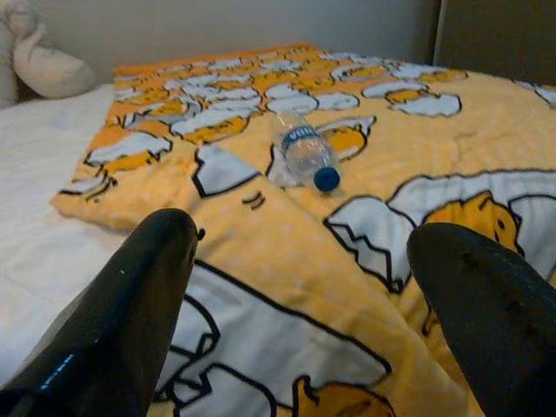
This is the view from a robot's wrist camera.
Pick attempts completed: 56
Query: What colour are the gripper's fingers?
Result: The gripper's fingers are black.
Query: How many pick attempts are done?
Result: 56 pick attempts are done.
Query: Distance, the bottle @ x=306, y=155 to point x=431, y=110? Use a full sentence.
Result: A straight line from the bottle @ x=306, y=155 to point x=431, y=110 would be 31.8cm long.
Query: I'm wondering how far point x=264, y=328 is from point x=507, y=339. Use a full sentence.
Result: Measured in 3D, the distance from point x=507, y=339 to point x=264, y=328 is 26.3cm.
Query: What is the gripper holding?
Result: The gripper isn't holding anything; its fingers are open and empty.
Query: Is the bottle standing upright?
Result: No, the bottle is lying on its side.
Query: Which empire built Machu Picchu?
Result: The Inca Empire
